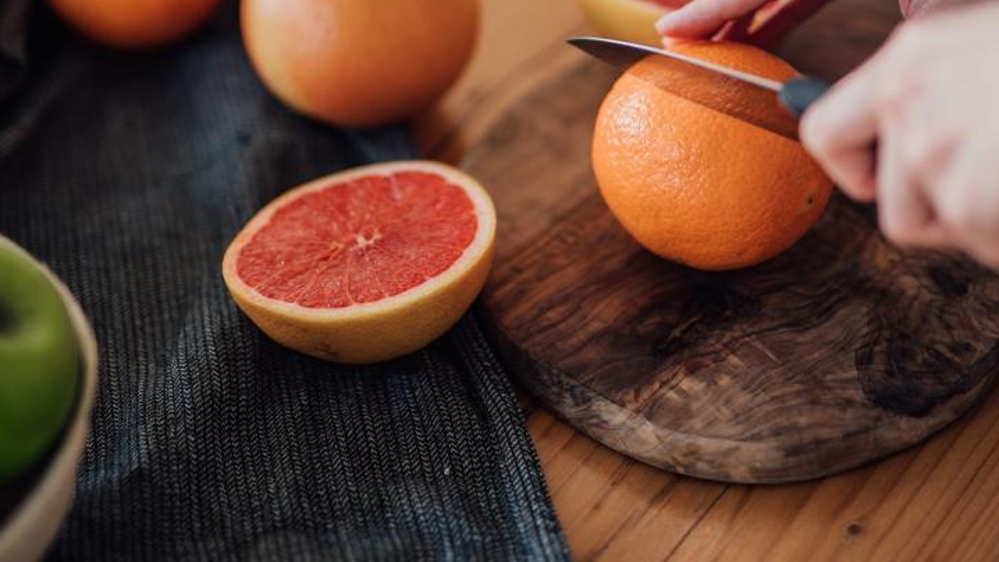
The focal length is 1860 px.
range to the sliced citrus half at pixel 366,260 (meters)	0.70
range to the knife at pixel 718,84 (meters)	0.68
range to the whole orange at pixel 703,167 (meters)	0.68
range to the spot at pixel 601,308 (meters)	0.71
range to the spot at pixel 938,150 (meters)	0.56
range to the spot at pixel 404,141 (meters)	0.81
